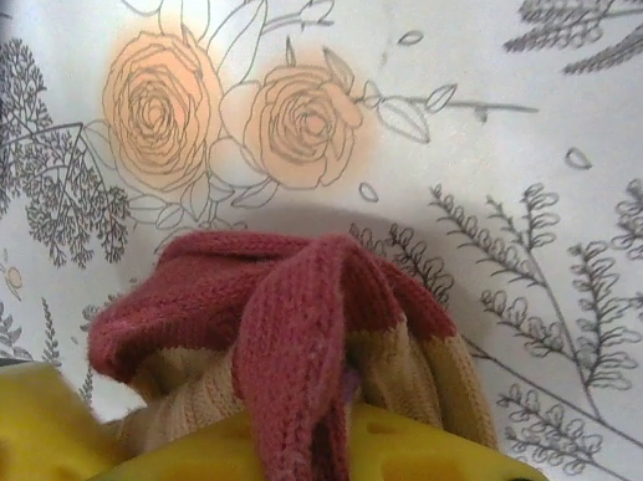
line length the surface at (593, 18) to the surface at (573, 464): 0.078 m
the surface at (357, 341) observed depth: 0.081 m
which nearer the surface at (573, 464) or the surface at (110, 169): the surface at (573, 464)
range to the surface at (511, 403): 0.095 m
